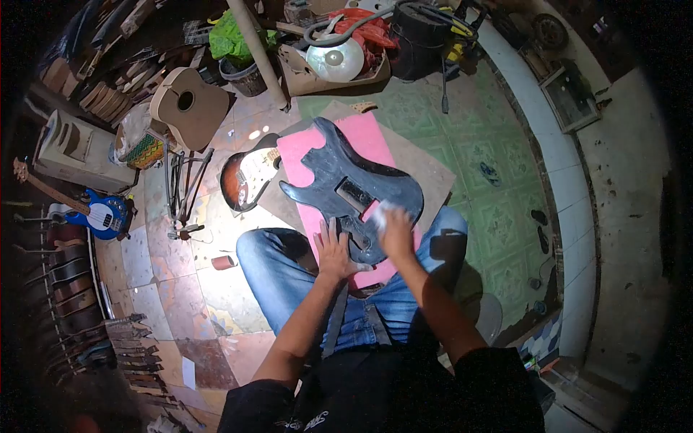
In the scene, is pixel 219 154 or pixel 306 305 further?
pixel 219 154

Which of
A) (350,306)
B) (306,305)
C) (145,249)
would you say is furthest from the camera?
(145,249)

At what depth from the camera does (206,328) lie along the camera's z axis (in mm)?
1013

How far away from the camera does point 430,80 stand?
1092 millimetres

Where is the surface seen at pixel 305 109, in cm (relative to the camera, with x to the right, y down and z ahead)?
(-18.6, -65.1, 110.3)

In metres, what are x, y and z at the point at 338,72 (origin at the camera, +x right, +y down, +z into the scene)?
(-0.001, -0.771, 0.917)

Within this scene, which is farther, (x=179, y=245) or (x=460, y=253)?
(x=179, y=245)

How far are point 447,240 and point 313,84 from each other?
947 millimetres

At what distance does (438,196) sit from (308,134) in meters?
0.467

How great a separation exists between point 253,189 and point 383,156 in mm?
659

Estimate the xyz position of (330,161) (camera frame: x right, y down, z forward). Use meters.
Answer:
(-0.023, -0.188, 0.622)

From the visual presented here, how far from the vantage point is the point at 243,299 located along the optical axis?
1040 mm

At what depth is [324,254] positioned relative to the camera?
58.8 centimetres

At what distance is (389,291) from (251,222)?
32.03 inches

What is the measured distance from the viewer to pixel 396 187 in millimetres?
617

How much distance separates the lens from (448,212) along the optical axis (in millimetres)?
626

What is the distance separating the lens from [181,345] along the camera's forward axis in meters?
0.990

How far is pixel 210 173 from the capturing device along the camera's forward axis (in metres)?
1.075

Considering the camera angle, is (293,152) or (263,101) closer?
(293,152)

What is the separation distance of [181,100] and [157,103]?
0.137 m

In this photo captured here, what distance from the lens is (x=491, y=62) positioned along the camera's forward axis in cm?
108.4

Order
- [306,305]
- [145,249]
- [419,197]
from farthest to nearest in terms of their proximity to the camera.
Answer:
[145,249]
[419,197]
[306,305]

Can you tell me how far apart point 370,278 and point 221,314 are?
870 mm
